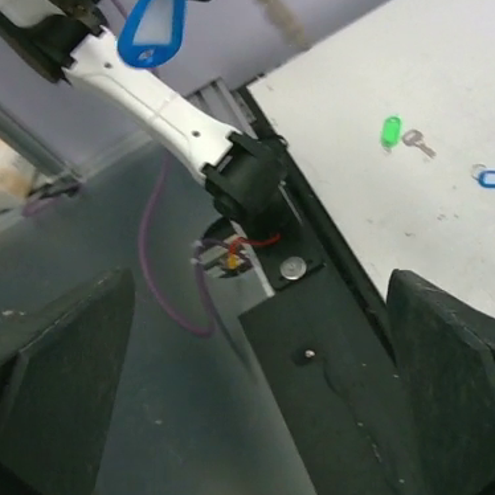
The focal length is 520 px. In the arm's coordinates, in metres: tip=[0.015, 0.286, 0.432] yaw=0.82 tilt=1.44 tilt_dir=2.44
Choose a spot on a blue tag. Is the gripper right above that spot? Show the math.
Blue tag: at (154, 31)
Spot straight below the gripper: (429, 460)
Error right in the picture ≈ -0.020 m
Error up in the picture ≈ 0.069 m
Picture right, in the arm's axes = (cos(yaw), sin(yaw)) = (cos(0.82), sin(0.82)) = (0.682, 0.731)
Picture up, in the arm's axes = (-sin(yaw), cos(yaw)) = (-0.731, 0.682)
Move = error right × picture right + error up × picture up = -0.020 × (0.682, 0.731) + 0.069 × (-0.731, 0.682) = (-0.064, 0.032) m
Goal = tip + move = (0.015, 0.286) + (-0.064, 0.032) = (-0.049, 0.318) m
Distance to move = √((-0.064)² + 0.032²) = 0.072 m
Lined up (within 0.02 m)? 0.072 ≥ 0.02, so no
